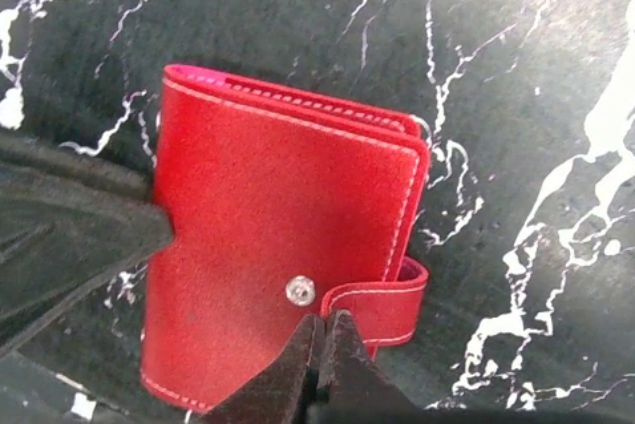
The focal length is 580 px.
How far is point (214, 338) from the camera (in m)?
0.177
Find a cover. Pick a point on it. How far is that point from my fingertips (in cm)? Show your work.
Where the fingertips would meet: at (325, 328), depth ~ 14.9 cm
Cover: at (270, 241), depth ~ 16.3 cm
Forward = object depth - fingertip depth = 16.3 - 14.9 = 1.4 cm
Right of the fingertips ~ -1.6 cm
Down from the fingertips ~ -2.3 cm
Total distance = sqrt(forward**2 + right**2 + down**2) = sqrt(1.4**2 + (-1.6)**2 + (-2.3)**2) = 3.1 cm
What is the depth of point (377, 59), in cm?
15.9
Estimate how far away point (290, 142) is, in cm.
15.2
